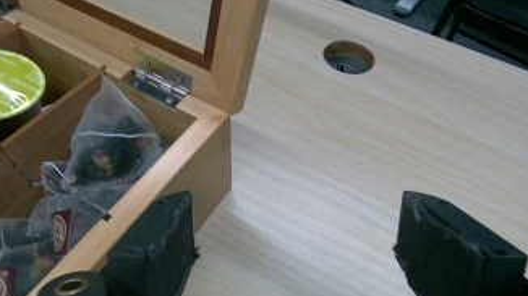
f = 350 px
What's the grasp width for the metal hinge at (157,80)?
around 0.018 m
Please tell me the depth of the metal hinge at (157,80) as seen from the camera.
around 0.199 m
